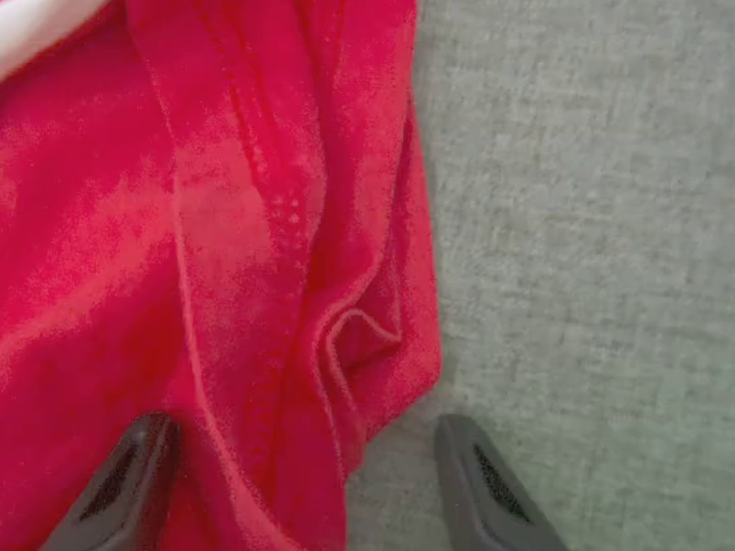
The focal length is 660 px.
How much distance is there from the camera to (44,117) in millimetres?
114

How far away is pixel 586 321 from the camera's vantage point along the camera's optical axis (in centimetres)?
11.0

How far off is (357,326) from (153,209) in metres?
0.039

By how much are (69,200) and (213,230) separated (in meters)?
0.033

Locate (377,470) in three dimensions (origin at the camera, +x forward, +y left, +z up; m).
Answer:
(0.106, -0.002, -0.032)

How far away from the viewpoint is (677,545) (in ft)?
0.323

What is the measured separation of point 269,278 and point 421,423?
3.5 centimetres

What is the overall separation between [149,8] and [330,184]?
1.71 inches

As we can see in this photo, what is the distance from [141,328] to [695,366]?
3.42 inches

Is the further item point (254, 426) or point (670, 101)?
point (670, 101)

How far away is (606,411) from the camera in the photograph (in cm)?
10.5

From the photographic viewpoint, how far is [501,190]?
11.8 centimetres

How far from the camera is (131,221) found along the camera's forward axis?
0.108 metres

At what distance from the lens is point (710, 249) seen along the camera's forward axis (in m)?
0.111

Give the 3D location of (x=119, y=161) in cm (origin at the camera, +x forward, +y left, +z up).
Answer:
(11.3, 4.3, 2.0)

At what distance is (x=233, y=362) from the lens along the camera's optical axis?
3.68 inches

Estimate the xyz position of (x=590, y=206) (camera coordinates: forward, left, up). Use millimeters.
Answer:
(115, -37, 11)

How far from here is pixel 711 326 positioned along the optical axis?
0.107 meters

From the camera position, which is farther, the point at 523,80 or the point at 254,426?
the point at 523,80

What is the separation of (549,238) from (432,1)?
0.052 meters
